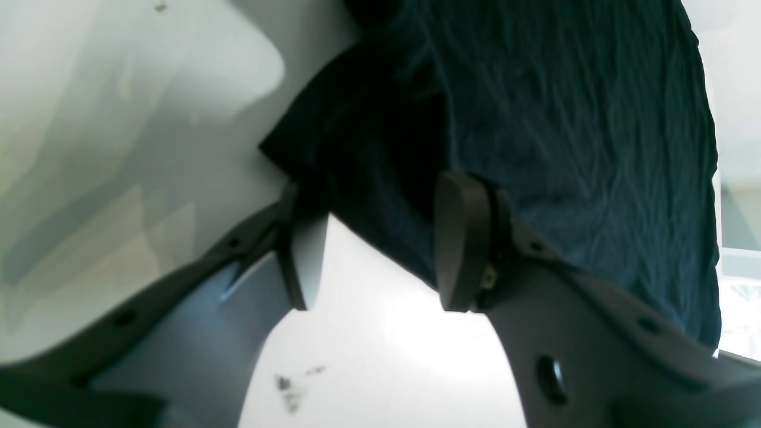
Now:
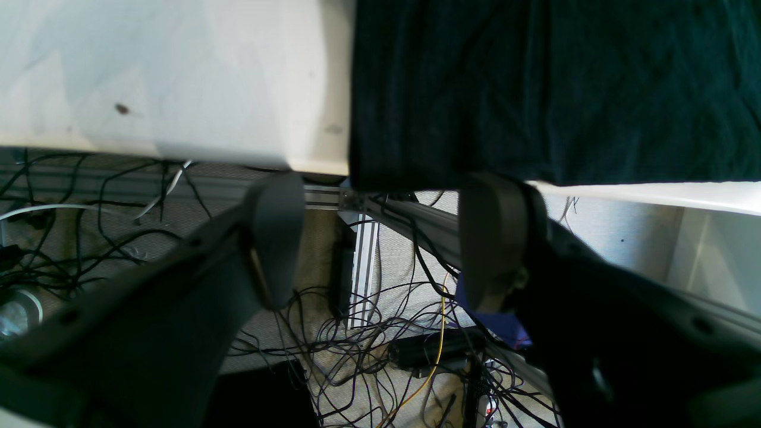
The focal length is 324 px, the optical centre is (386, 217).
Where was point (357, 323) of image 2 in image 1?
out of view
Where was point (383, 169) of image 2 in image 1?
moved
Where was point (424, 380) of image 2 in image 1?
out of view
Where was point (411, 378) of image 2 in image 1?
out of view
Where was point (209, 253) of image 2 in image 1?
on the gripper
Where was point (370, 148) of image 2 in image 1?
moved
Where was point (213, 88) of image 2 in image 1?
out of view
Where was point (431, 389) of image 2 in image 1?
out of view
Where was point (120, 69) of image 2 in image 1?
out of view
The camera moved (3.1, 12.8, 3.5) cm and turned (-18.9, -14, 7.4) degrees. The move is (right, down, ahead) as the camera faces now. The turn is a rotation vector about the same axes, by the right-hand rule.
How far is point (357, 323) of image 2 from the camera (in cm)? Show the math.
Match in image 1: out of view, so can't triangulate
Depth ≈ 95.5 cm
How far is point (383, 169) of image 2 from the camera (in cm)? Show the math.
Match in image 1: it moved, so can't triangulate
Depth ≈ 10.8 cm
